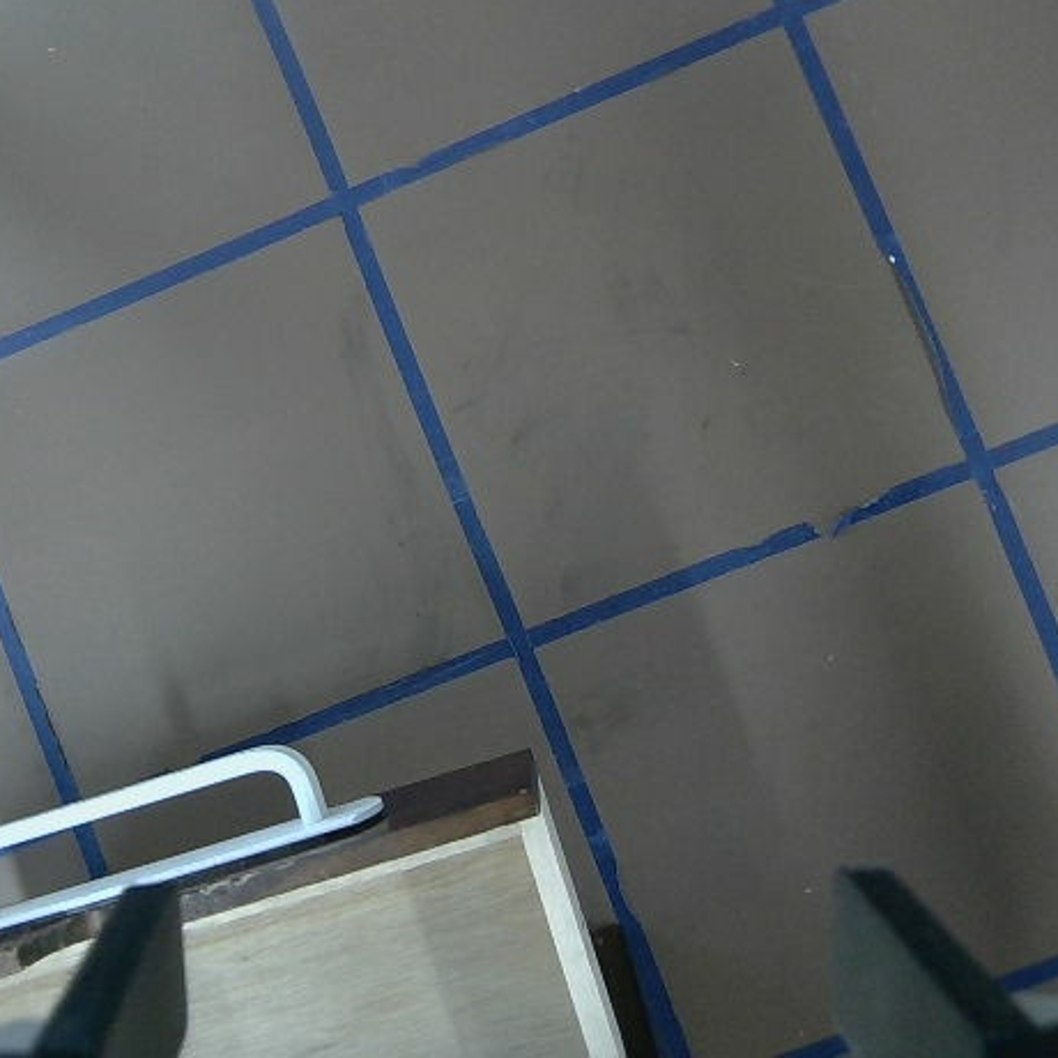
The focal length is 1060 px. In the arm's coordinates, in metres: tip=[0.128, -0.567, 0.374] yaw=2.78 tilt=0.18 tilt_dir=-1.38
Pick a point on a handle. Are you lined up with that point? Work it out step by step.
Handle: pixel (261, 760)
Spot straight below the gripper: (518, 662)
Offset right in the picture ≈ -0.092 m
Offset up in the picture ≈ -0.020 m
Picture right, in the arm's axes = (cos(yaw), sin(yaw)) = (cos(2.78), sin(2.78)) = (-0.935, 0.354)
Picture up, in the arm's axes = (-sin(yaw), cos(yaw)) = (-0.354, -0.935)
Move = offset right * picture right + offset up * picture up = -0.092 * (-0.935, 0.354) + (-0.020) * (-0.354, -0.935) = (0.093, -0.014) m
New position = tip + move = (0.128, -0.567) + (0.093, -0.014) = (0.221, -0.581) m
Length of the move = sqrt(0.093^2 + (-0.014)^2) = 0.094 m
Lined up (within 0.02 m)? 0.094 >= 0.02, so no
